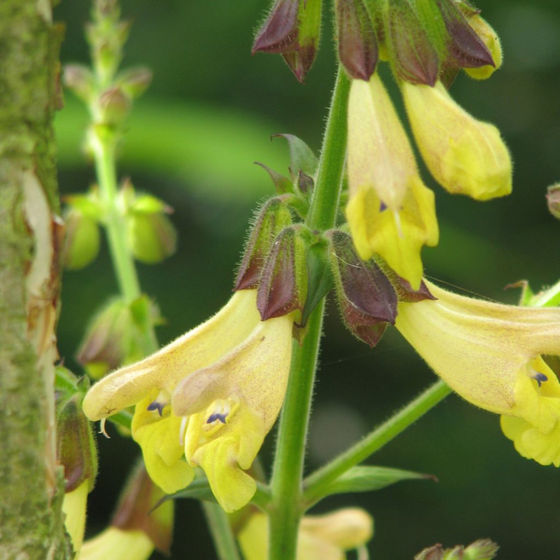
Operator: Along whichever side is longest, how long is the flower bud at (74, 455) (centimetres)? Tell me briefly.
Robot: Roughly 2cm at its longest.
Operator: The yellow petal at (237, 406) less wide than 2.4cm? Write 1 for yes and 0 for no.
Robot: 1
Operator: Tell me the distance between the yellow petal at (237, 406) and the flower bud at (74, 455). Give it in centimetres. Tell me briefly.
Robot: Close to 3cm.
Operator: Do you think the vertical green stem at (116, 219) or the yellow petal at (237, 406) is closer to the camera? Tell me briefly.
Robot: Looks like the yellow petal.
